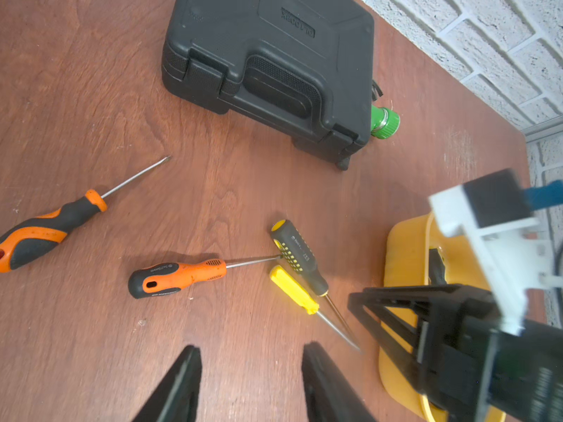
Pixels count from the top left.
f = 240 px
<question>If each half of the frame held a separate inventory, which half's inventory, right or left, would contain the small orange screwdriver located at column 164, row 279?
Options: right | left</question>
<answer>left</answer>
<question>With zero at the image's left edge, would a horizontal ruler reading at the slim yellow screwdriver located at column 288, row 285 exceed one at the small orange screwdriver located at column 164, row 279?
Options: no | yes</question>
<answer>yes</answer>
